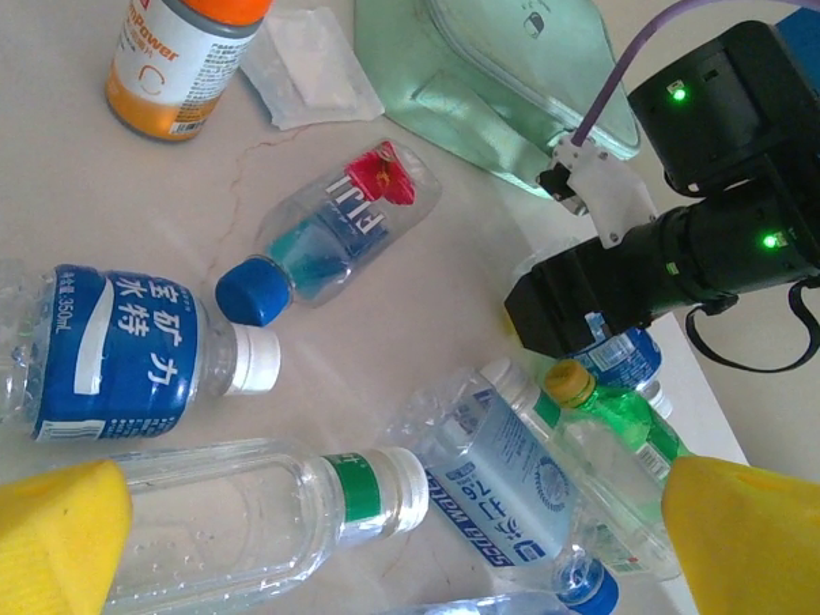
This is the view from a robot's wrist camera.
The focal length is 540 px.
Operator: Suppose a fan blew on the orange-capped jar from the side that faces the centre of the picture. Which way would it get pushed, right or left?
Robot: Left.
Operator: If this photo were flipped top to bottom, would the blue-capped bottle at (344, 227) appear to the right or left of the orange-capped jar?
Robot: Right.
Operator: If the camera image were flipped horizontally, on which side of the blue-capped bottle at (344, 227) would the pale-labelled bottle at (507, 486) appear, right or left?
Robot: Left.
Operator: In a mirror-image copy of this picture, where would the white-capped bottle at (113, 350) be relative to the pale-labelled bottle at (507, 486): right or left?
Robot: Right.
